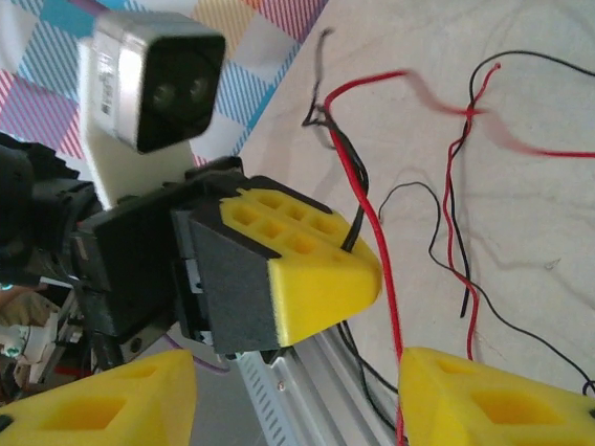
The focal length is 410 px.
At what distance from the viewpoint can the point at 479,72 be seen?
14.76 inches

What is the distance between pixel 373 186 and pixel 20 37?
1.712ft

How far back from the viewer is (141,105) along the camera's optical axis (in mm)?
129

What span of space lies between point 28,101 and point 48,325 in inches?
34.39

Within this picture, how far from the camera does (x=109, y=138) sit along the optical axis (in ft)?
0.493

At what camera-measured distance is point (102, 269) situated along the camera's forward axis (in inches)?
5.37

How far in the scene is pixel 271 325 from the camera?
5.61 inches

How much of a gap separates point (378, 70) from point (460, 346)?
0.326 metres

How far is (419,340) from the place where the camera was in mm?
340

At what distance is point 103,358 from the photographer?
155mm

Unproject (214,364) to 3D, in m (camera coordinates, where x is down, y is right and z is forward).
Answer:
(0.193, -0.113, 0.561)

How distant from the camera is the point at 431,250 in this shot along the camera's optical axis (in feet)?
1.174

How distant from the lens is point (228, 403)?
51.9 centimetres

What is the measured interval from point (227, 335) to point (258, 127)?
57.1 centimetres

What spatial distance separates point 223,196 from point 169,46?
0.060 m

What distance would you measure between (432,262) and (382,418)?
0.135 meters

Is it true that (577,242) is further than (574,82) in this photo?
No

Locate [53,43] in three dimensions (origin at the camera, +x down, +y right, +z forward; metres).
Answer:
(-0.255, -0.345, 0.567)

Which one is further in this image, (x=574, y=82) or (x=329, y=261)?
(x=574, y=82)

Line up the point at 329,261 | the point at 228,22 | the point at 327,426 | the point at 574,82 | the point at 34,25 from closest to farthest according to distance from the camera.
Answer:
1. the point at 329,261
2. the point at 574,82
3. the point at 327,426
4. the point at 34,25
5. the point at 228,22

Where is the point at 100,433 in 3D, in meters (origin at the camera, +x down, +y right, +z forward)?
(0.031, -0.029, 0.061)

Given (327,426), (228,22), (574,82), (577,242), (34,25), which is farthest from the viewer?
(228,22)

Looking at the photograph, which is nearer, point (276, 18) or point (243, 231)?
point (243, 231)
